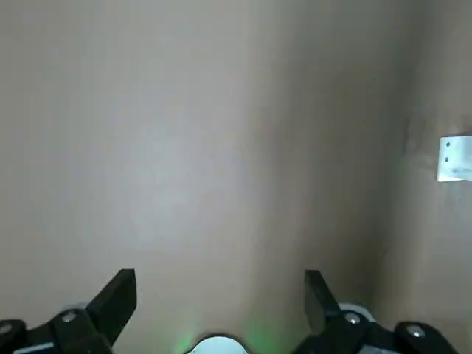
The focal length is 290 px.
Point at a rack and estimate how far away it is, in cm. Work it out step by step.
Pixel: (456, 157)
Endpoints: (454, 136), (454, 181)
Apparent span = 181 - 136 = 45 px
Actual span ~ 10.2 cm
Distance = focal length * actual span / apparent span = 290 * 10.2 / 45 = 65.7 cm
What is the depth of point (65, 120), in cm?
57.8
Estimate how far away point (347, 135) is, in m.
0.613
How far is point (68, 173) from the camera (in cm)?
60.1
